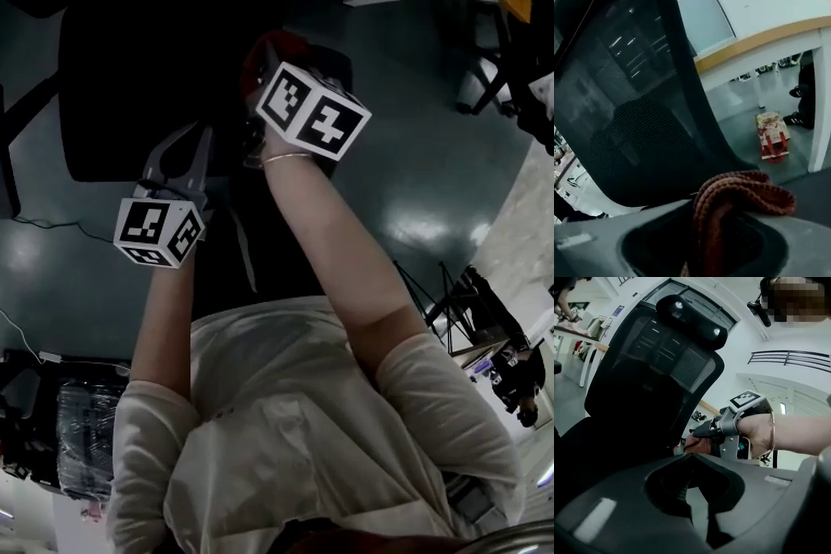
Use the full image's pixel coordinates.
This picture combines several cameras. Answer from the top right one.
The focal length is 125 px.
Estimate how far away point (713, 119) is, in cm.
20.3
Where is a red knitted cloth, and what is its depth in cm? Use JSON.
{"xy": [728, 200], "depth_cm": 7.9}
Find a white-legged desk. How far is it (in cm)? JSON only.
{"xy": [818, 84], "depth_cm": 29.5}
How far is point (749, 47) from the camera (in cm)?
19.2
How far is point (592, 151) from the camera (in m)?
0.264
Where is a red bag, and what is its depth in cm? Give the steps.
Location: (773, 134)
Opposite edges: (758, 137), (789, 131)
Apparent size = √((789 − 758)² + (137 − 131)²) = 32 px
True size ≈ 20.6 cm
Depth = focal length × true size ÷ apparent size = 125 × 20.6 ÷ 32 = 80.5 cm
